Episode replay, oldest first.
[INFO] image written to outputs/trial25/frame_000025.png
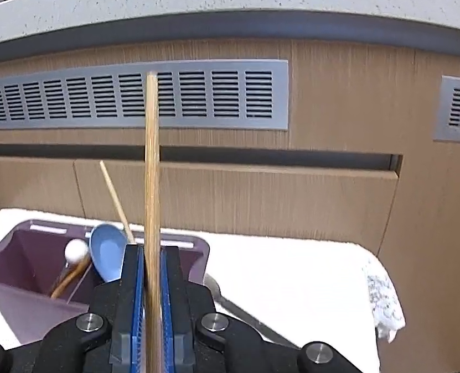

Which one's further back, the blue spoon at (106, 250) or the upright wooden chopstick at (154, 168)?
the blue spoon
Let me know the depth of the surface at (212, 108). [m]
roughly 0.383 m
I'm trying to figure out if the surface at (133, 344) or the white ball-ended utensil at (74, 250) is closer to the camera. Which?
the surface at (133, 344)
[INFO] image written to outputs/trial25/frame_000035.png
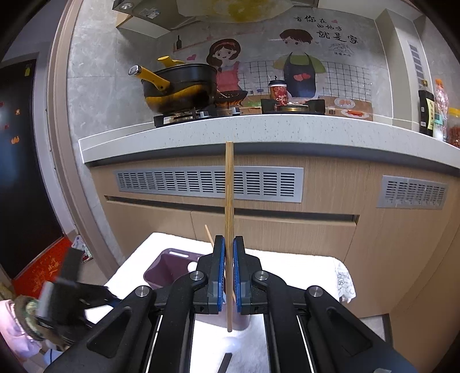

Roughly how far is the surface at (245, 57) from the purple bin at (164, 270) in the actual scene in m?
roughly 0.967 m
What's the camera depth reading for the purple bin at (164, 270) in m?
roughly 0.308 m
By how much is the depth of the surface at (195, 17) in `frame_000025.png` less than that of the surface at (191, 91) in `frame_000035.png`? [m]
0.195 m
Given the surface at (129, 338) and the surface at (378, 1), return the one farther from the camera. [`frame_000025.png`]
the surface at (378, 1)
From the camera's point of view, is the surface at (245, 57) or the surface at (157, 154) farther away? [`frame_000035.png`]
the surface at (245, 57)
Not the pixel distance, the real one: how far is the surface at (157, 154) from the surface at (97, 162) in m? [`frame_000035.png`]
roughly 0.352 m
